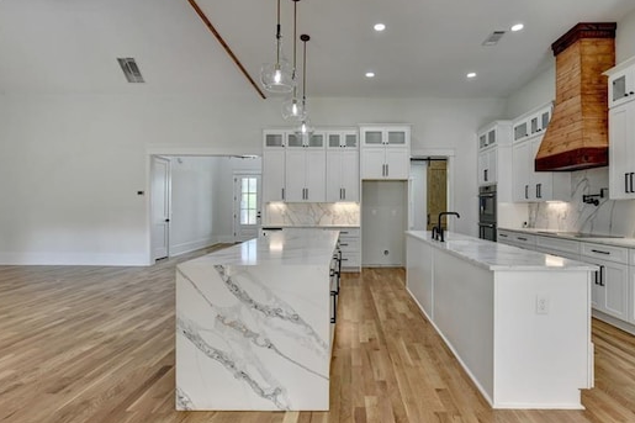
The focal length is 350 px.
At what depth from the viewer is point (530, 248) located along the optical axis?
4.85 meters

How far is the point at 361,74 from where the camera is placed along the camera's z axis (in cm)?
590

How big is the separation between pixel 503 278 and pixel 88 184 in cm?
810

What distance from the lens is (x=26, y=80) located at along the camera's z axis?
7.21 meters

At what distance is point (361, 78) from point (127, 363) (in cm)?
527

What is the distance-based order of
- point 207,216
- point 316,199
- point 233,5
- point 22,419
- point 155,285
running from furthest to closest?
point 207,216 → point 316,199 → point 155,285 → point 233,5 → point 22,419

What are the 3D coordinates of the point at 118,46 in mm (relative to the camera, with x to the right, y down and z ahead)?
(-3353, -2816, 6152)

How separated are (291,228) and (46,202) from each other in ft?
17.0

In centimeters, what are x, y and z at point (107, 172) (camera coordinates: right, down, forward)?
(-431, -82, 755)

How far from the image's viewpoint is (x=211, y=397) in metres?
2.18

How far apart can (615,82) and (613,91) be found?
11 cm

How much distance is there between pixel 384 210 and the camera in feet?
24.1

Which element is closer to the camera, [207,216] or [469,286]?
[469,286]

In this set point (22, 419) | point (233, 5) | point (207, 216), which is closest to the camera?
point (22, 419)

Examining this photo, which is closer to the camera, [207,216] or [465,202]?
[465,202]

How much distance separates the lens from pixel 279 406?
7.06 feet

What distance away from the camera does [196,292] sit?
7.09 ft

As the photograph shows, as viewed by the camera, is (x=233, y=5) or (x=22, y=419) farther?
(x=233, y=5)

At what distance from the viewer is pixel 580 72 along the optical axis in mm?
4098

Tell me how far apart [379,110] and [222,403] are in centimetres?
614

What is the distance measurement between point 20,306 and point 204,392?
3.79 meters

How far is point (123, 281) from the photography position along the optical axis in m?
5.92

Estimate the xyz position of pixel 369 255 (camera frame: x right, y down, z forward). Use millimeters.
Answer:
(1122, 940, 7391)
